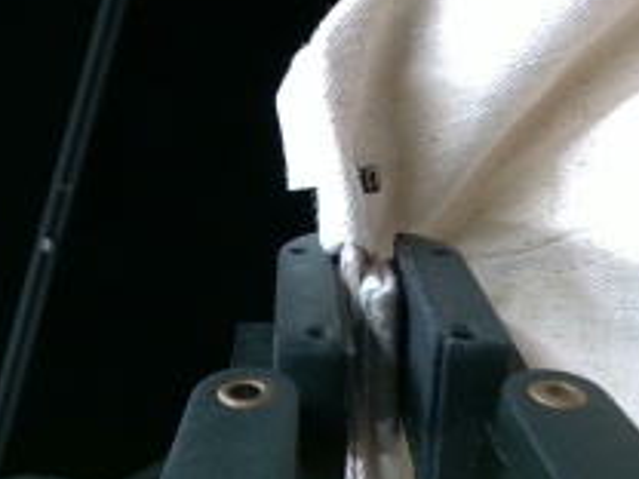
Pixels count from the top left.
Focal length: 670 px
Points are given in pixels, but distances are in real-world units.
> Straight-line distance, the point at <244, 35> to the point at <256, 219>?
Approximately 0.34 metres
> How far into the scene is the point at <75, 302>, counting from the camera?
Approximately 1.20 metres
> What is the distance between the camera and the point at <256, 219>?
Approximately 1.28 metres
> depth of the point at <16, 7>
Approximately 1.09 metres
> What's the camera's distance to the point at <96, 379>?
Approximately 1.23 metres
